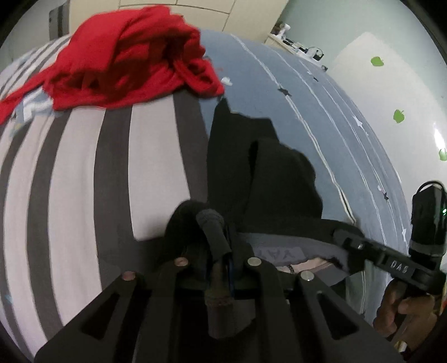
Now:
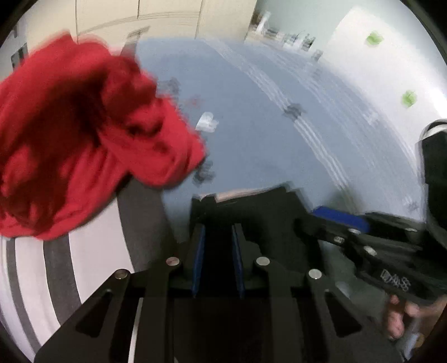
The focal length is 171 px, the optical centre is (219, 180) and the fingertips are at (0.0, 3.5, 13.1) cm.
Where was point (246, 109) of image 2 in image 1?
[253, 81]
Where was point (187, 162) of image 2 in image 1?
[216, 90]
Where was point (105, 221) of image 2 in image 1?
[162, 104]
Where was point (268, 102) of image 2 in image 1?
[270, 81]
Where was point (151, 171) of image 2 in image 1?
[197, 86]
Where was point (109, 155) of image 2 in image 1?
[175, 73]
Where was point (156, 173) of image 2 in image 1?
[199, 88]
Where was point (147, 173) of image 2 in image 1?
[194, 87]
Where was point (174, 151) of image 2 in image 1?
[210, 81]
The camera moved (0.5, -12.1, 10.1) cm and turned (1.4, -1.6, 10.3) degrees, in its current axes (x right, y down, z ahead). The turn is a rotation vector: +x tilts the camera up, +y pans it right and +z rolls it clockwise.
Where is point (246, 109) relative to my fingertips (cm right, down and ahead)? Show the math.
Same point in image 1: (253, 81)
Lens distortion: too large to triangulate
Depth by eye ≈ 23.7 cm
Right of the camera ≈ 4.0 cm
Down from the camera ≈ -10.6 cm
From the fingertips = (right, down, depth) − fingertips = (4.0, -10.6, 23.7) − (0.0, 3.5, 13.1) = (4.0, -14.1, 10.6) cm
If I closed now, would that point be between the fingertips? no
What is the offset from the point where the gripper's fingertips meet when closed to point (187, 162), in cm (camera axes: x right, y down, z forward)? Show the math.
Same point in image 1: (216, 90)
Lens distortion: too large to triangulate
Depth by eye ≈ 15.2 cm
Right of the camera = (x − centre x) × depth ÷ focal length = (187 − 219) × 15.2 ÷ 171 = -2.8 cm
Down from the camera = (y − centre y) × depth ÷ focal length = (162 − 180) × 15.2 ÷ 171 = -1.6 cm
From the fingertips = (right, down, depth) − fingertips = (-2.8, -1.6, 15.2) − (0.0, 3.5, 13.1) = (-2.8, -5.1, 2.1) cm
If I closed now, would that point be between the fingertips? no
